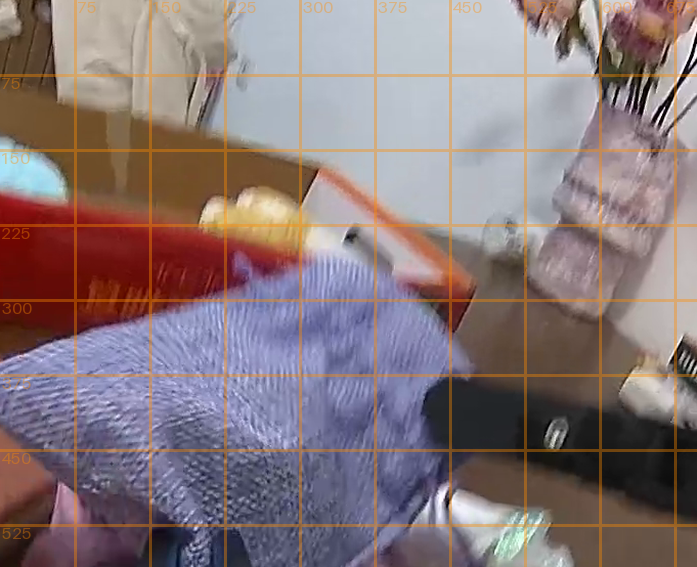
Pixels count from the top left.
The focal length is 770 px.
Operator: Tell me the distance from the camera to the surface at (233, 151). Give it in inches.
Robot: ~23.2 inches
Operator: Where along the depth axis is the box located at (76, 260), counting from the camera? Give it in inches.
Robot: ~13.2 inches
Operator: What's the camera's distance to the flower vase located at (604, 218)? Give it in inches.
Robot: ~32.4 inches
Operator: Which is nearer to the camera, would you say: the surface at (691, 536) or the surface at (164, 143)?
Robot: the surface at (691, 536)
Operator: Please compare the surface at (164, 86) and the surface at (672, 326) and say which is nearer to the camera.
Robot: the surface at (672, 326)
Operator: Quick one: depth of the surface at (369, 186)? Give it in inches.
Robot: ~56.3 inches
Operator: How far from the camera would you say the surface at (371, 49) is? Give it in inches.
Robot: ~59.0 inches
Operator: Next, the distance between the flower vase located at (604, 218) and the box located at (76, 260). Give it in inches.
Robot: ~25.3 inches
